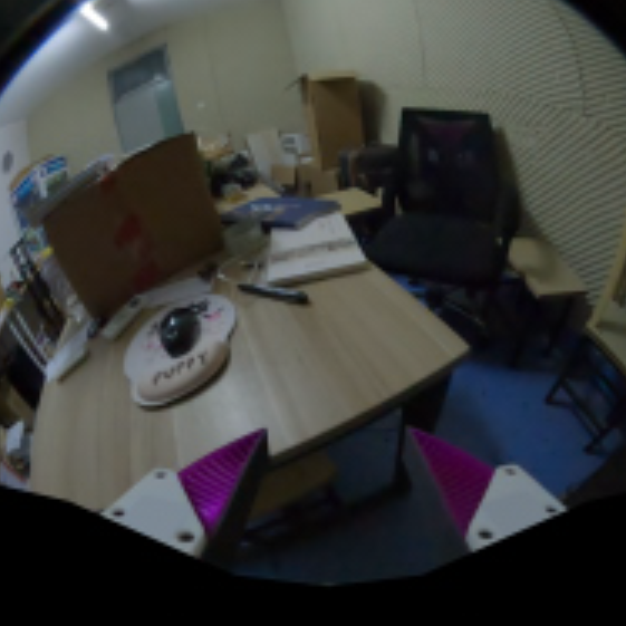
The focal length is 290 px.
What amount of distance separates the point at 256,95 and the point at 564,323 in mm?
4142

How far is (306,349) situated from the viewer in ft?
1.29

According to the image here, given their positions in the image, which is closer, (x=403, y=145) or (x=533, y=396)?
(x=533, y=396)

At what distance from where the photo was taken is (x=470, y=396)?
1031 millimetres

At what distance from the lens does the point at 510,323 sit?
3.839 feet

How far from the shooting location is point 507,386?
1.01m

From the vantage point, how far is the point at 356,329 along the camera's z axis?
1.319 ft

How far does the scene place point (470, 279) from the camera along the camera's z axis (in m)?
0.88

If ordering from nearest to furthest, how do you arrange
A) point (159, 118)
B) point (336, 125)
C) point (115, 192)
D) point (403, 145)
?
point (115, 192) → point (403, 145) → point (336, 125) → point (159, 118)

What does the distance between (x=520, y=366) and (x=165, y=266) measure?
55.00 inches

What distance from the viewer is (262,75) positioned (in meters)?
2.92

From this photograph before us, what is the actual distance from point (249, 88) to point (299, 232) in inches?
148.91

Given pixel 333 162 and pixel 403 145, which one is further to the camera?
pixel 333 162

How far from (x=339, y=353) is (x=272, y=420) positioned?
12.2 cm

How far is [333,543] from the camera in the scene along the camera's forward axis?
2.382 ft

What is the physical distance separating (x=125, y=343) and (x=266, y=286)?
1.025 feet

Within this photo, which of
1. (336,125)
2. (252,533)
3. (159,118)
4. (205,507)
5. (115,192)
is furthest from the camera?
(159,118)

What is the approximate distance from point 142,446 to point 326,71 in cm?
232.0

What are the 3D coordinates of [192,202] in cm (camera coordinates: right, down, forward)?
(-28.1, -25.6, 60.4)

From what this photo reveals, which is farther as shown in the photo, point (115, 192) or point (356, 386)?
point (115, 192)

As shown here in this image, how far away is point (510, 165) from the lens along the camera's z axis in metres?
1.04

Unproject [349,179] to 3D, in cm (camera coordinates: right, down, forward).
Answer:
(24.1, -91.6, 184.4)

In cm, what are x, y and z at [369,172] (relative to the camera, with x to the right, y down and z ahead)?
(36.1, -92.4, 173.9)
